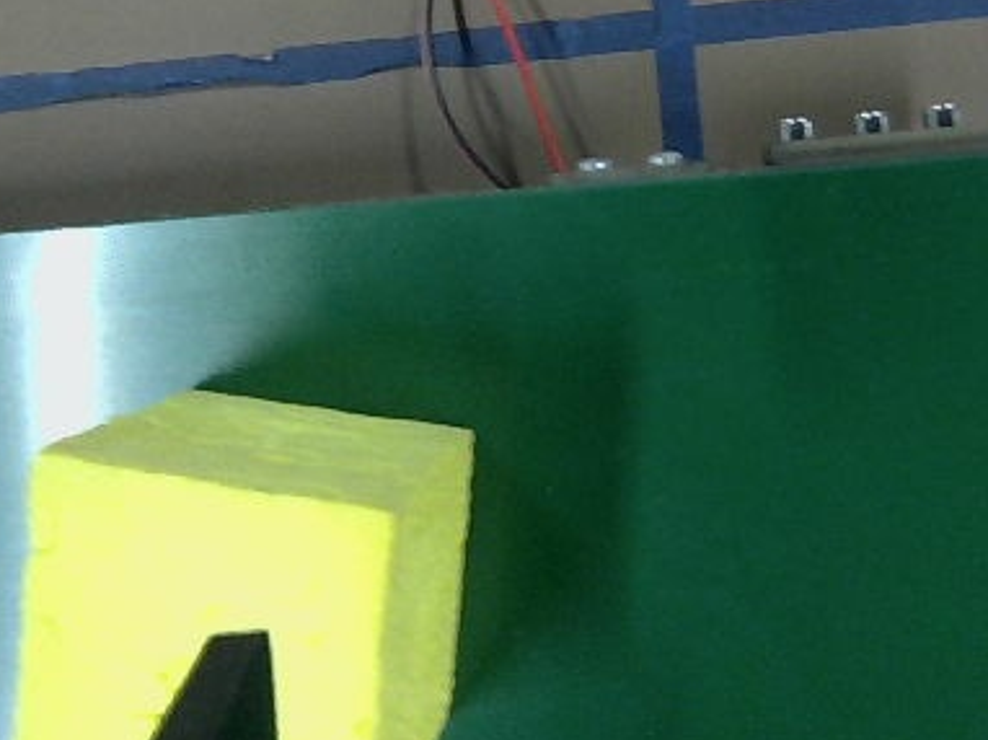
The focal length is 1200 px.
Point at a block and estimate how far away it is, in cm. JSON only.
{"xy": [241, 606], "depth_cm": 19.2}
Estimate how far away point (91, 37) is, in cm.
32.7
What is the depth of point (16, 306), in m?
0.25
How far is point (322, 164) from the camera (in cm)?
31.8
